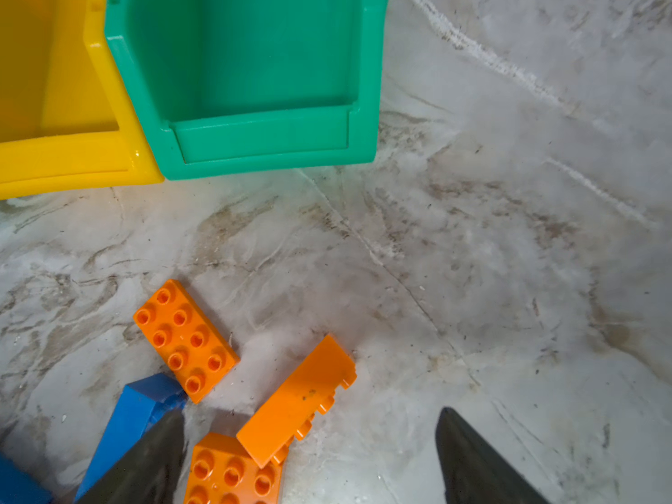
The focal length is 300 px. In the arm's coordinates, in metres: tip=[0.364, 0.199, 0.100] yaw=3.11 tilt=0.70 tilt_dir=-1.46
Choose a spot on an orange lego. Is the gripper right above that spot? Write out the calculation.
Orange lego: pixel (304, 395)
Spot straight below the gripper: (325, 392)
Error right in the image ≈ -0.011 m
Error up in the image ≈ -0.001 m
Image right, in the arm's axes = (cos(yaw), sin(yaw)) = (cos(3.11), sin(3.11)) = (-1.000, 0.032)
Image up, in the arm's axes = (-sin(yaw), cos(yaw)) = (-0.032, -1.000)
Move = error right × image right + error up × image up = -0.011 × (-1.000, 0.032) + (-0.001) × (-0.032, -1.000) = (0.011, 0.001) m
New position = tip + move = (0.364, 0.199) + (0.011, 0.001) = (0.375, 0.200) m
Distance to move = √(0.011² + 0.001²) = 0.011 m
Lined up (within 0.02 m)? 0.011 < 0.02, so yes
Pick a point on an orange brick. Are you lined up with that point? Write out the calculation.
Orange brick: pixel (177, 327)
Spot straight below the gripper: (325, 392)
Error right in the image ≈ -0.090 m
Error up in the image ≈ 0.028 m
Image right, in the arm's axes = (cos(yaw), sin(yaw)) = (cos(3.11), sin(3.11)) = (-1.000, 0.032)
Image up, in the arm's axes = (-sin(yaw), cos(yaw)) = (-0.032, -1.000)
Move = error right × image right + error up × image up = -0.090 × (-1.000, 0.032) + 0.028 × (-0.032, -1.000) = (0.089, -0.031) m
New position = tip + move = (0.364, 0.199) + (0.089, -0.031) = (0.453, 0.168) m
Distance to move = √(0.089² + (-0.031)²) = 0.094 m
Lined up (within 0.02 m)? 0.094 ≥ 0.02, so no
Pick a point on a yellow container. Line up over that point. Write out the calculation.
Yellow container: pixel (5, 89)
Spot straight below the gripper: (325, 392)
Error right in the image ≈ -0.209 m
Error up in the image ≈ 0.169 m
Image right, in the arm's axes = (cos(yaw), sin(yaw)) = (cos(3.11), sin(3.11)) = (-1.000, 0.032)
Image up, in the arm's axes = (-sin(yaw), cos(yaw)) = (-0.032, -1.000)
Move = error right × image right + error up × image up = -0.209 × (-1.000, 0.032) + 0.169 × (-0.032, -1.000) = (0.204, -0.176) m
New position = tip + move = (0.364, 0.199) + (0.204, -0.176) = (0.568, 0.023) m
Distance to move = √(0.204² + (-0.176)²) = 0.269 m
Lined up already (within 0.02 m)? 0.269 ≥ 0.02, so no
